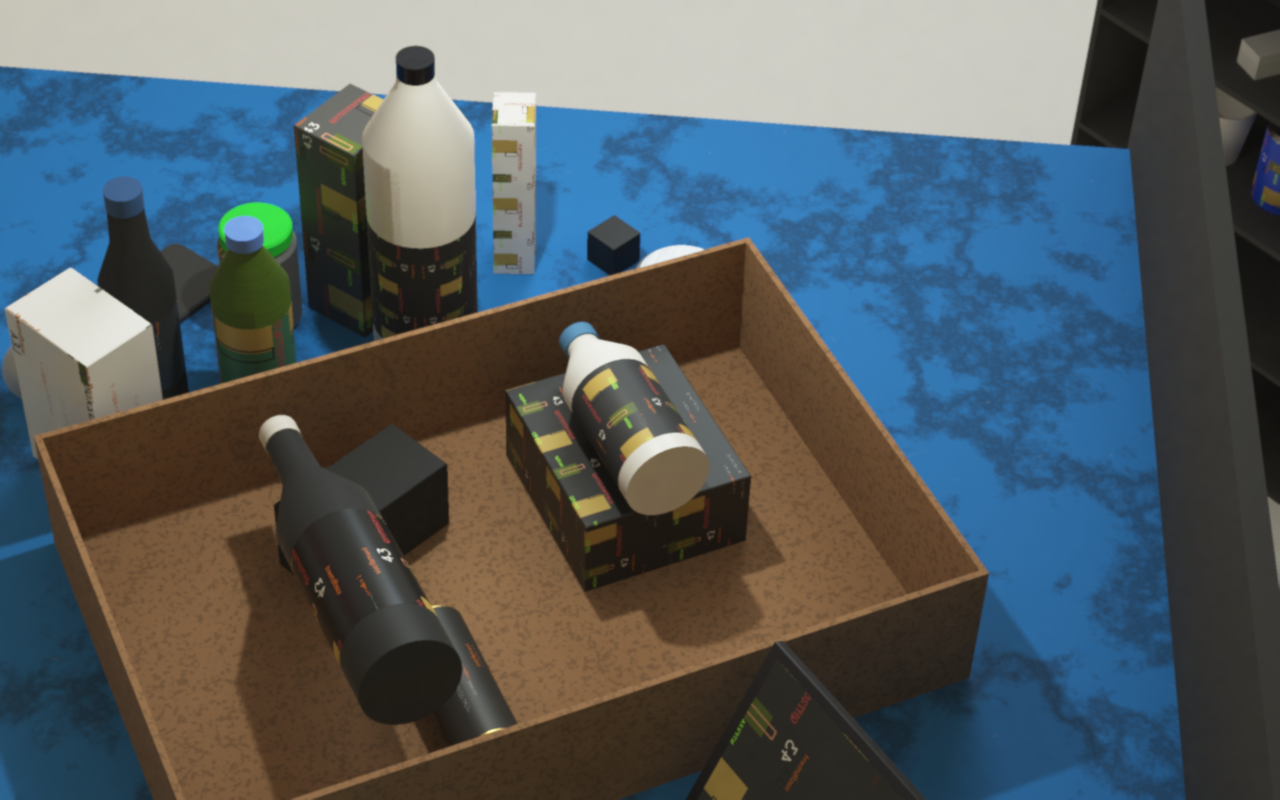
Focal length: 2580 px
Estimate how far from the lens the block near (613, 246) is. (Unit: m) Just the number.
2.25

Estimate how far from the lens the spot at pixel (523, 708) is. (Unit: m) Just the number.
1.93

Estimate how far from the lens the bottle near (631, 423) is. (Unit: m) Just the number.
1.94

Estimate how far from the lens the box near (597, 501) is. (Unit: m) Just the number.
1.97

